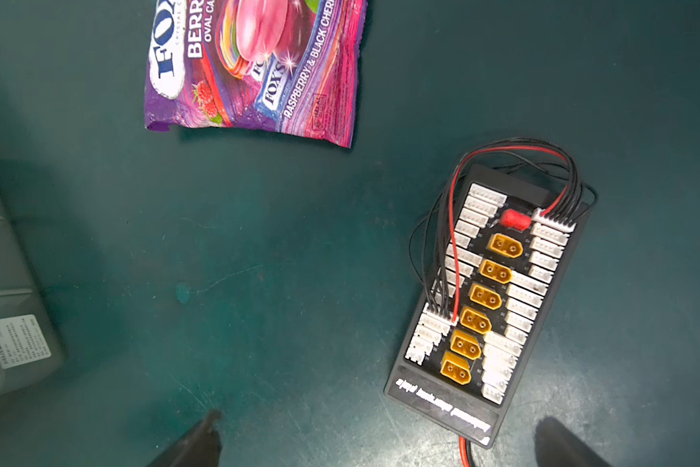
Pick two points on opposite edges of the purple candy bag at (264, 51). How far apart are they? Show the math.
Real size ~ 14.2 cm
Edge pixels: (150, 42), (357, 60)
Size in pixels = sqrt((357 - 150)**2 + (60 - 42)**2) = 208 px
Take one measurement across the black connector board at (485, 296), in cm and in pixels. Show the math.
Real size ~ 13.6 cm
Edge pixels: (436, 422), (531, 183)
Size in pixels = sqrt((531 - 436)**2 + (422 - 183)**2) = 257 px
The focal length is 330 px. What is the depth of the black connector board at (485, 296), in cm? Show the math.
Depth = focal length * real size / size in pixels = 330 * 13.6 / 257 = 17.5 cm
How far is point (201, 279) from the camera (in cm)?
24.0
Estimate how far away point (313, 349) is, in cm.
22.2
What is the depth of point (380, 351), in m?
0.213
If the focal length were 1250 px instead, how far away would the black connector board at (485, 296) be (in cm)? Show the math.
Depth = focal length * real size / size in pixels = 1250 * 13.6 / 257 = 66.1 cm
